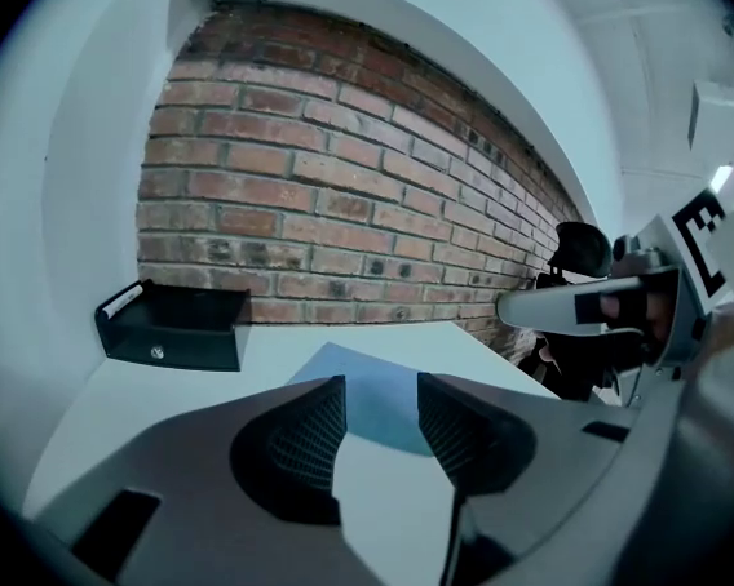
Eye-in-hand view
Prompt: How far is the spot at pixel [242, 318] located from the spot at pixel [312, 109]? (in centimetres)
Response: The vector from the spot at pixel [242, 318] to the spot at pixel [312, 109] has a length of 39.5 cm.

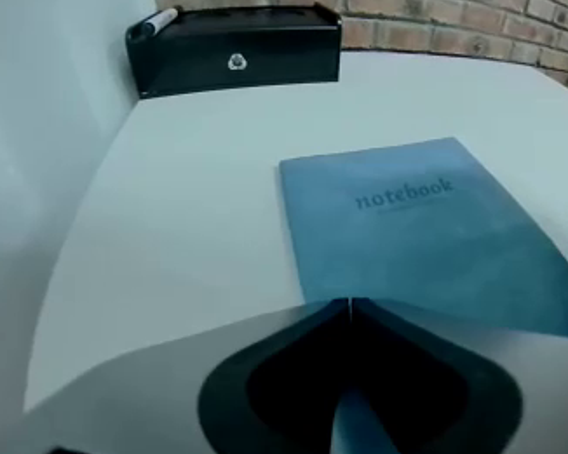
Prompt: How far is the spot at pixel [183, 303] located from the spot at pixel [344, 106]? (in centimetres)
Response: The vector from the spot at pixel [183, 303] to the spot at pixel [344, 106] has a length of 22.7 cm.

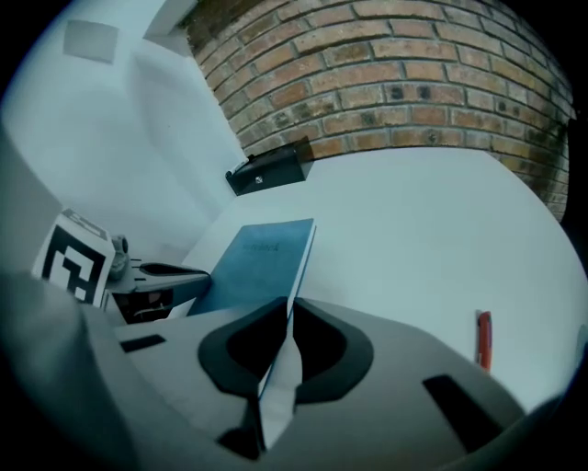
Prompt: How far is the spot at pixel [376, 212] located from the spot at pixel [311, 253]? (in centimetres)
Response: The vector from the spot at pixel [376, 212] to the spot at pixel [311, 253] has a length of 11.0 cm.

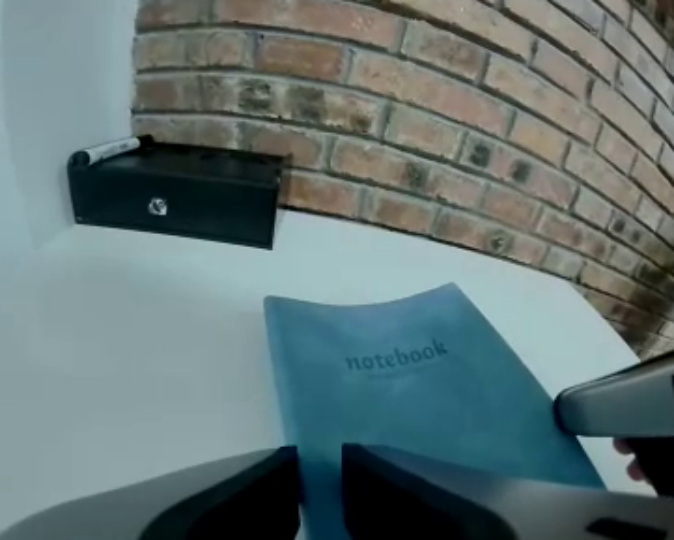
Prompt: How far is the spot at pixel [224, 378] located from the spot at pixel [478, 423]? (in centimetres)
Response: The vector from the spot at pixel [224, 378] to the spot at pixel [478, 423] has a length of 14.7 cm.

